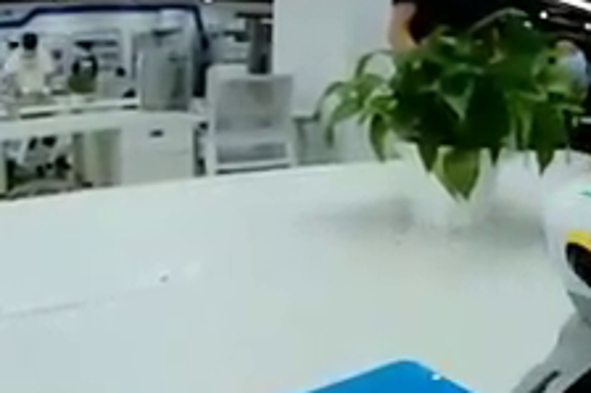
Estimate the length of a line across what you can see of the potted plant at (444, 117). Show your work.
Real size: about 31.7 cm
Edge pixels: (371, 141), (570, 78)
Size in the image = sqrt((570 - 371)^2 + (141 - 78)^2) = 209 px
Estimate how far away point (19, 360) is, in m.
0.404
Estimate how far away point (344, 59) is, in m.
3.104
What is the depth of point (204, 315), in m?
0.523
